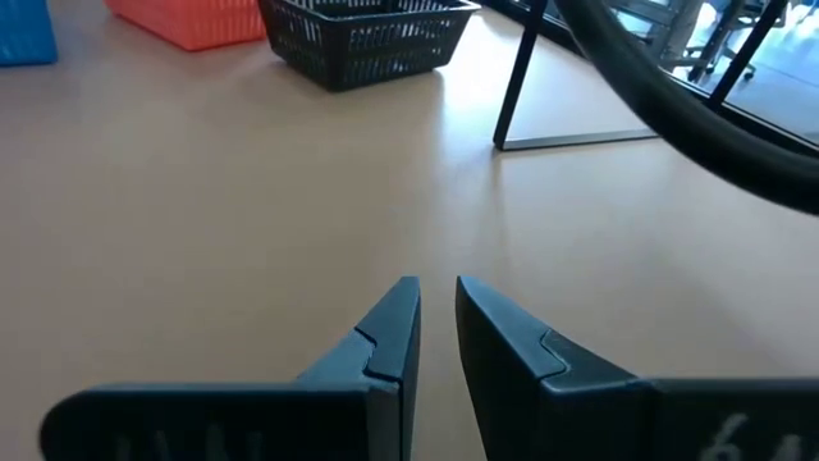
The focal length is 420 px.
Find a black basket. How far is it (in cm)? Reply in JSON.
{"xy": [353, 42], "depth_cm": 28.6}
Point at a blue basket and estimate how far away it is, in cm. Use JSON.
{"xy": [27, 33], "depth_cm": 26.1}
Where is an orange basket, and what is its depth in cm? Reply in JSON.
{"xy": [202, 24], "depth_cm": 31.8}
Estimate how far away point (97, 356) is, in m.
0.132
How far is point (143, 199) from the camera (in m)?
0.190
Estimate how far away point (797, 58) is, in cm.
221.0
